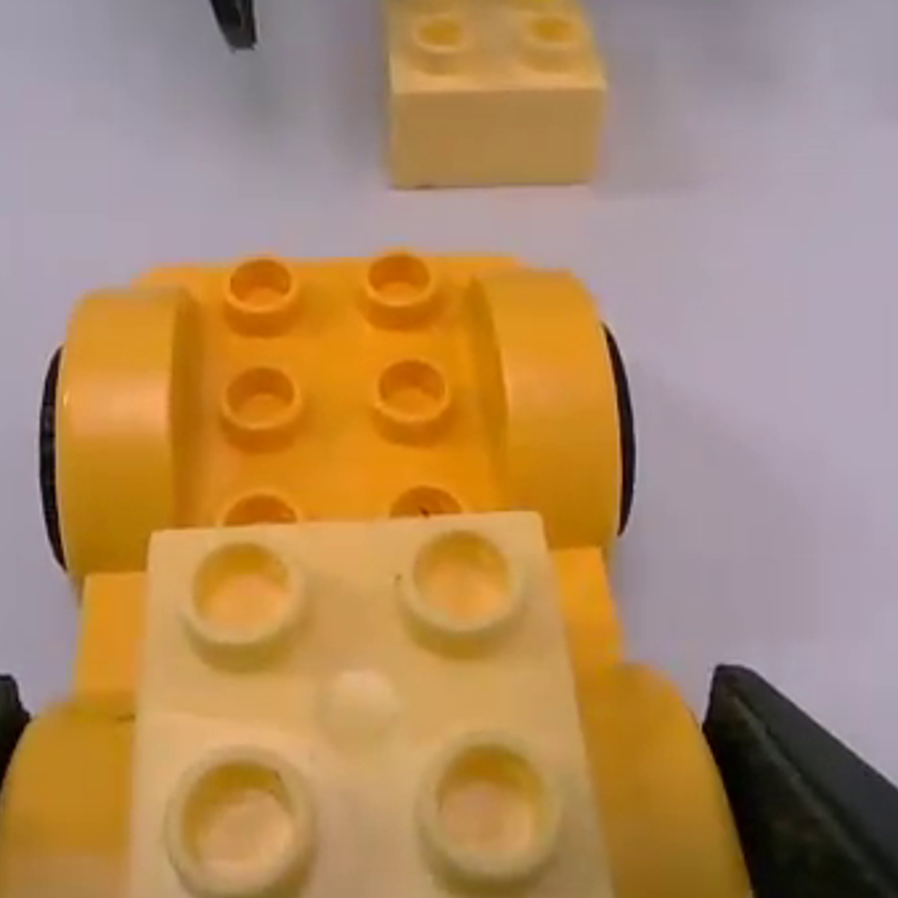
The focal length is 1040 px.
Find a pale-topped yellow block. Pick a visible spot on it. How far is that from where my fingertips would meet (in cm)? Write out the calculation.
Where the fingertips would meet: at (373, 734), depth ~ 9.5 cm
Pale-topped yellow block: at (366, 785), depth ~ 7.1 cm
Ahead = object depth - fingertip depth = 7.1 - 9.5 = -2.4 cm
Right of the fingertips ~ -0.1 cm
Down from the fingertips ~ -0.5 cm
Total distance = sqrt(ahead**2 + right**2 + down**2) = sqrt((-2.4)**2 + (-0.1)**2 + (-0.5)**2) = 2.5 cm
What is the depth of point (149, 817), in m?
0.071
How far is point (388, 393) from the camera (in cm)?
11.4
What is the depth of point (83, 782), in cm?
7.7
